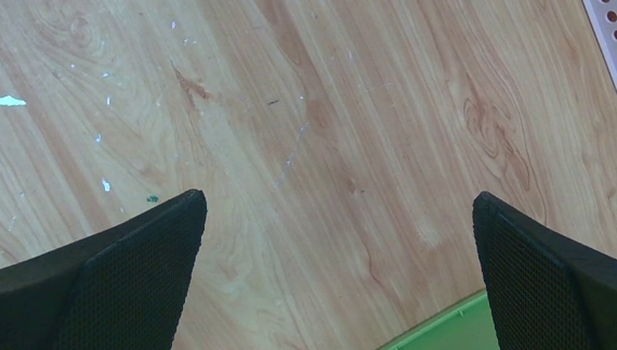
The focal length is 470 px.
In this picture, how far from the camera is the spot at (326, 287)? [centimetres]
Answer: 30.3 centimetres
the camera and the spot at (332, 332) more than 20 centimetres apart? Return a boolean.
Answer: true
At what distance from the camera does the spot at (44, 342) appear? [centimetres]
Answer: 8.1 centimetres
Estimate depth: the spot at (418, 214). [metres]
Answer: 0.309 metres
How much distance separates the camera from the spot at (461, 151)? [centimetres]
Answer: 30.8 centimetres
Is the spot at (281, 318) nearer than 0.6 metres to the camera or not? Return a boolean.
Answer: true
